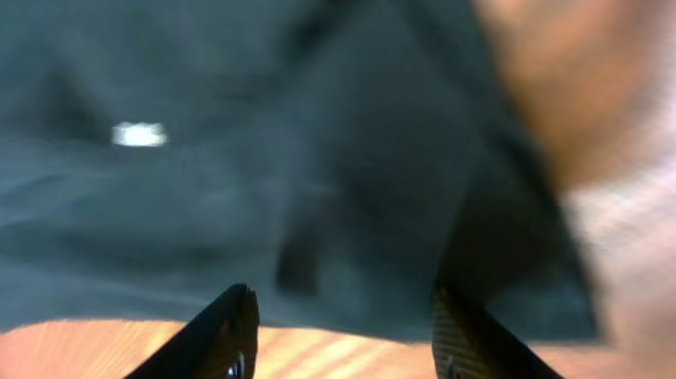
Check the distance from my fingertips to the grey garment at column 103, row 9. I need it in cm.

8.6cm

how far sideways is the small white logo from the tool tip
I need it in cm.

left: 6.0cm

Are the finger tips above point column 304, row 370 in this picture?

yes

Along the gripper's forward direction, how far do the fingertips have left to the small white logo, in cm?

4.5cm

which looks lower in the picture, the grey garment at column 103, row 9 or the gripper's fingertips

the gripper's fingertips

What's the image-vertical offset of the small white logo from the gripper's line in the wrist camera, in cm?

up: 1.9cm

